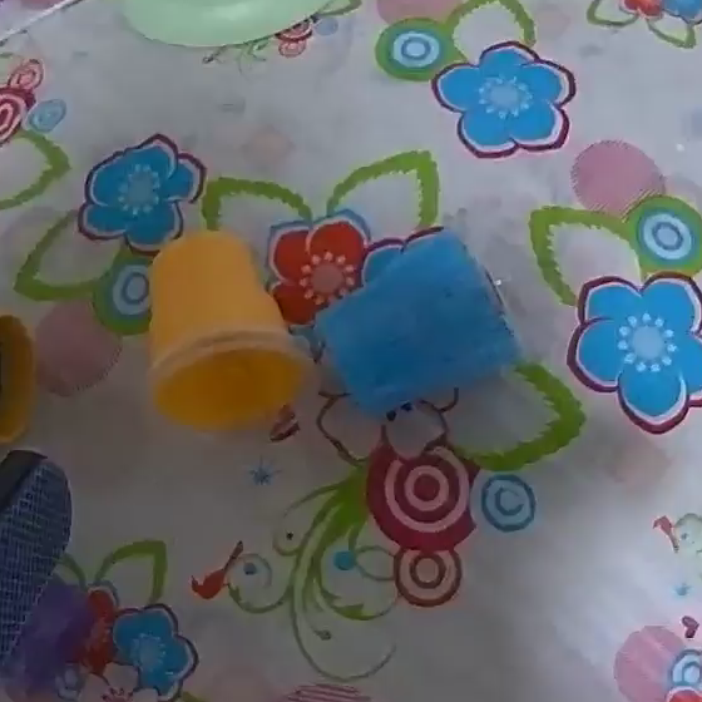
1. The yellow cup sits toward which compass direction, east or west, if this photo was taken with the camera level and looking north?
west
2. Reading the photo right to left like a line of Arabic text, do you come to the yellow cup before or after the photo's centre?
after
